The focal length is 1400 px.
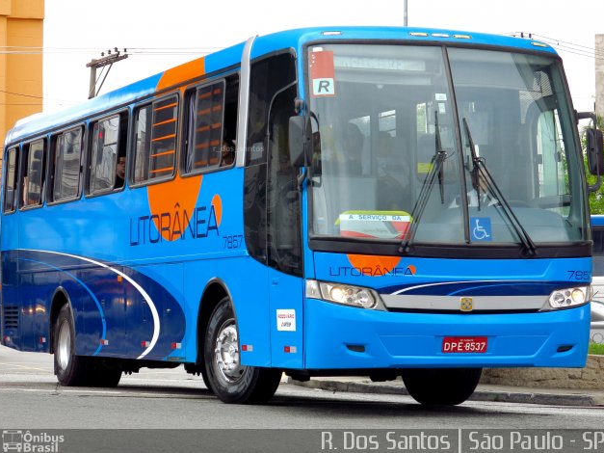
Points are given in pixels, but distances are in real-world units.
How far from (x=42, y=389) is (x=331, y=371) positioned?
17.3 ft

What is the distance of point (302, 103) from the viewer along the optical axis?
12281 mm

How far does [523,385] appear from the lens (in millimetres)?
18733

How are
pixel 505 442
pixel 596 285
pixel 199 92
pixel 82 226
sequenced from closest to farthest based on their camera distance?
1. pixel 505 442
2. pixel 199 92
3. pixel 82 226
4. pixel 596 285

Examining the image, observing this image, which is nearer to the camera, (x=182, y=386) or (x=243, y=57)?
(x=243, y=57)

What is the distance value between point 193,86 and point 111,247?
9.36 feet

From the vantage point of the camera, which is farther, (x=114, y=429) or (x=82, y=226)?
(x=82, y=226)

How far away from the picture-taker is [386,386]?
19.0 meters

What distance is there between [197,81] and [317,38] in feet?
8.14

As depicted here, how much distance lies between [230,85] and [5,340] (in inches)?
333

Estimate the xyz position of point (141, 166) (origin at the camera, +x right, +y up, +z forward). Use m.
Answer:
(-1.83, 0.69, 15.91)

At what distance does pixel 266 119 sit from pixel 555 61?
9.26 ft

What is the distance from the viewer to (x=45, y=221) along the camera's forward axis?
19079mm

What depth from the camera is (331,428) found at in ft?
36.5

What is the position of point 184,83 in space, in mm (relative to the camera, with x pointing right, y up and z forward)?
(-1264, 1539, 15016)

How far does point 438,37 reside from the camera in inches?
506

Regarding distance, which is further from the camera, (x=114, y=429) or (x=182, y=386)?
(x=182, y=386)

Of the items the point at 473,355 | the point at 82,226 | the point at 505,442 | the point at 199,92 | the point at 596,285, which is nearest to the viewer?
the point at 505,442

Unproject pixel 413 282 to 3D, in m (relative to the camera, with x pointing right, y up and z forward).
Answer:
(0.97, -0.49, 12.06)

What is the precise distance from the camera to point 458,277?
1219cm

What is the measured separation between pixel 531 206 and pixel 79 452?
5.18 metres

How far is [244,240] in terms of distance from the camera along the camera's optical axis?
43.2ft

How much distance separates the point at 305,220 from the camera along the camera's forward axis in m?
12.2
